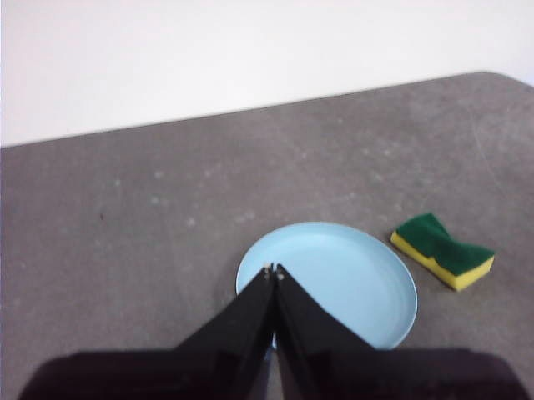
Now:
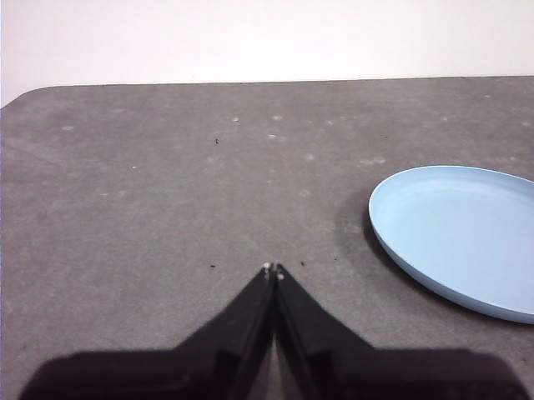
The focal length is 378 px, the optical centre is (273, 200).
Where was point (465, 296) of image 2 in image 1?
hidden
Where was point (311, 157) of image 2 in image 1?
[192, 221]
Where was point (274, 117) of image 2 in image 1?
[156, 175]
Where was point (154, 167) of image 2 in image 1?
[44, 263]
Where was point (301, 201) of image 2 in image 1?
[185, 276]
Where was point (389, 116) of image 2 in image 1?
[258, 157]
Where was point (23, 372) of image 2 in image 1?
out of view
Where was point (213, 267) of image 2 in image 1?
hidden
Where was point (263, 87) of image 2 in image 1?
[142, 134]
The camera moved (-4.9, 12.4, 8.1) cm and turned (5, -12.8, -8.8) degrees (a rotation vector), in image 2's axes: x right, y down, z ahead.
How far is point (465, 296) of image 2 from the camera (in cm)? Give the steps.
Match in image 1: hidden, so can't triangulate
Depth ≈ 25.1 cm
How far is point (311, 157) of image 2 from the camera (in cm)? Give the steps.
Match in image 1: (192, 221)
Lens distortion: small
With the camera's turn undone = (192, 221) rotated by (-5, 12.8, 8.8) degrees = (272, 247)
Disparity in y = 247 − 157 = 90 px
Pixels from centre = 247 − 200 = 47 px
Depth = (focal length × move down − pixels from centre × move ahead) ÷ disparity = (378 × 12.4 − 47 × 8.1) ÷ 90 = (4687.2 − 380.7) ÷ 90 = 4306.5 ÷ 90 = 47.9 cm
